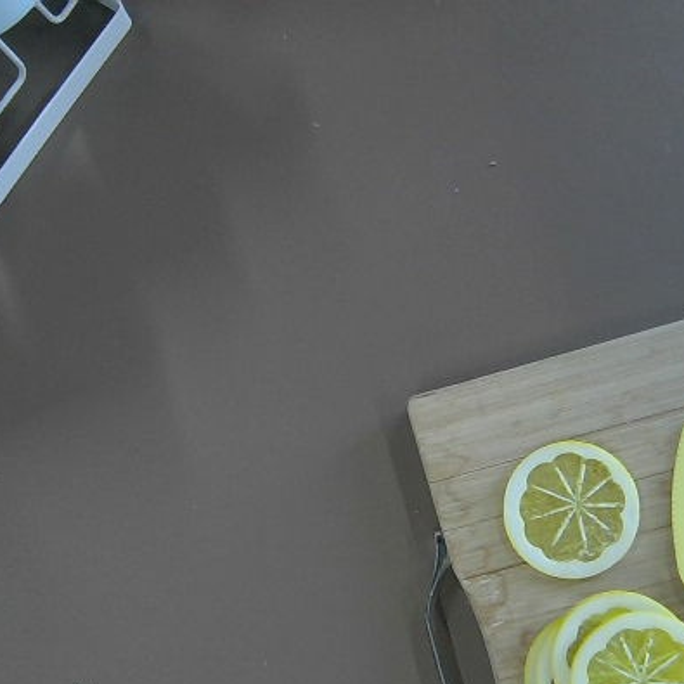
- Where in the image can you see any lemon slices?
= <574, 506>
